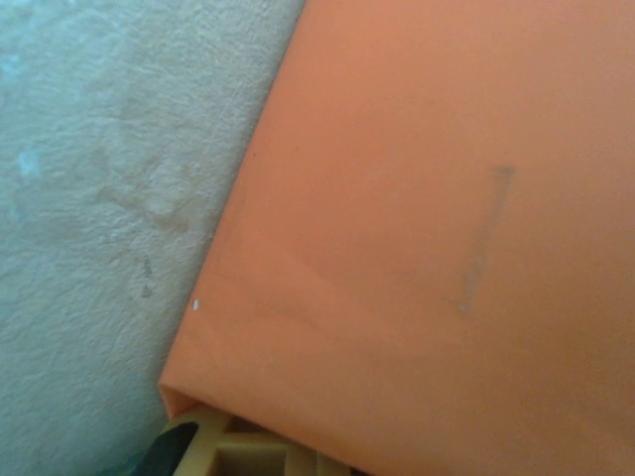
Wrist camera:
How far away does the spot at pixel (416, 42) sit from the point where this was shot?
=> 57 millimetres
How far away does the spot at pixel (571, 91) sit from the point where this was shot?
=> 48 millimetres
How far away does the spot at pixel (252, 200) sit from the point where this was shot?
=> 64 millimetres
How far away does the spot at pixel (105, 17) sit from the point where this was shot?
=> 47 millimetres
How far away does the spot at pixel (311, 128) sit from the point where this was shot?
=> 62 millimetres
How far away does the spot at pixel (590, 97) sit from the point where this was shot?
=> 48 millimetres
